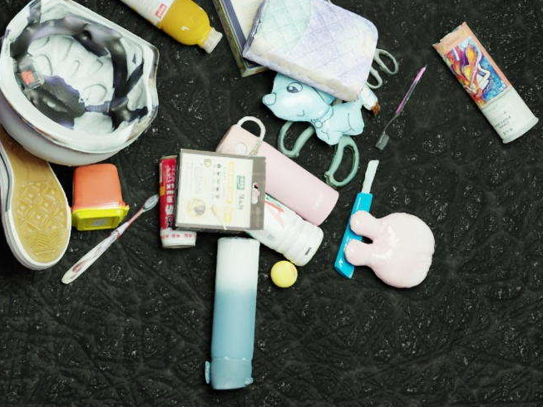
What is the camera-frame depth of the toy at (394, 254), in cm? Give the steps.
Edge pixels: (344, 249), (435, 249)
True size parallel to the image plane ≈ 14.6 cm
Size in the image = 435 − 344 = 91 px
Focal length ≈ 760 px
Distance from the camera = focal length × true size ÷ size in the image = 760 × 14.6 ÷ 91 = 121.9 cm
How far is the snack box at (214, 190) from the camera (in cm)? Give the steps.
Edge pixels: (175, 194), (266, 193)
True size parallel to the image plane ≈ 13.0 cm
Size in the image = √((266 − 175)² + (194 − 193)²) = 91 px
Distance from the camera = focal length × true size ÷ size in the image = 760 × 13.0 ÷ 91 = 108.6 cm
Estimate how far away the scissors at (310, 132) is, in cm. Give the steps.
Edge pixels: (349, 102), (349, 182)
True size parallel to the image plane ≈ 13.1 cm
Size in the image = 182 − 102 = 80 px
Distance from the camera = focal length × true size ÷ size in the image = 760 × 13.1 ÷ 80 = 124.5 cm
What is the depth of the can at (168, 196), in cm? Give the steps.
Edge pixels: (173, 155), (179, 248)
True size parallel to the image plane ≈ 13.9 cm
Size in the image = √((179 − 173)² + (248 − 155)²) = 93 px
Distance from the camera = focal length × true size ÷ size in the image = 760 × 13.9 ÷ 93 = 113.6 cm
